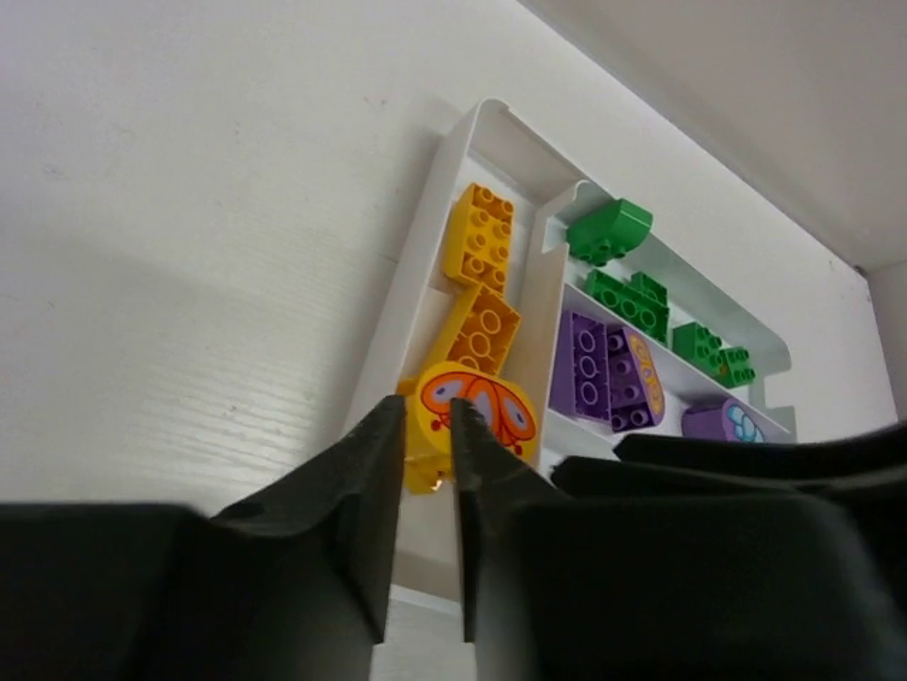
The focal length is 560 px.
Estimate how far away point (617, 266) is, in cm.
40.7
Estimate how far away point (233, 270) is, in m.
0.245
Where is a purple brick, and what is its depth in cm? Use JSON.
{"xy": [638, 393], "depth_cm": 33.4}
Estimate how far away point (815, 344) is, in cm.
58.8
